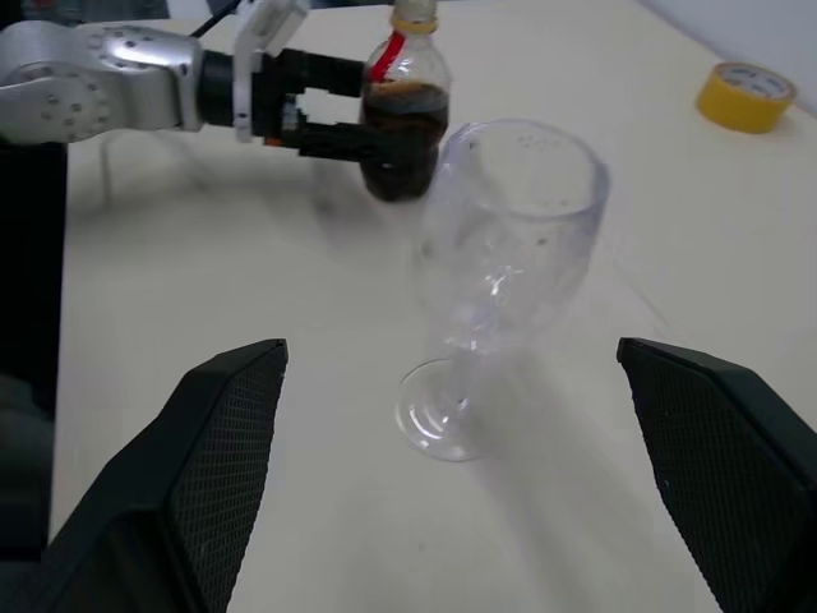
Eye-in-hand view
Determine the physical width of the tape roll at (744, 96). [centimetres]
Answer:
About 8.8 centimeters across.
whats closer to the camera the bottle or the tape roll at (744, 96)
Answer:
Looks like the bottle.
